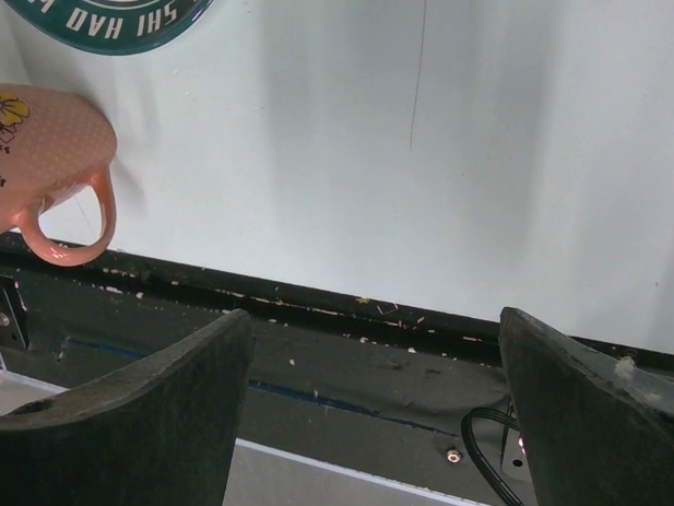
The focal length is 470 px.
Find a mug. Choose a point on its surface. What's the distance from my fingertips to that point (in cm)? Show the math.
Where the fingertips would meet: at (375, 318), depth ≈ 14.9 cm
Mug: at (10, 153), depth ≈ 23.1 cm
Ahead = object depth - fingertip depth = 23.1 - 14.9 = 8.2 cm
Right of the fingertips ≈ -18.2 cm
Down from the fingertips ≈ -7.2 cm
Straight-line distance = √(ahead² + right² + down²) = √(8.2² + (-18.2)² + (-7.2)²) = 21.2 cm
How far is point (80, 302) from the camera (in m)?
0.379
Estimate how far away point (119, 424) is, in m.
0.073
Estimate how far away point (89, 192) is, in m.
0.332
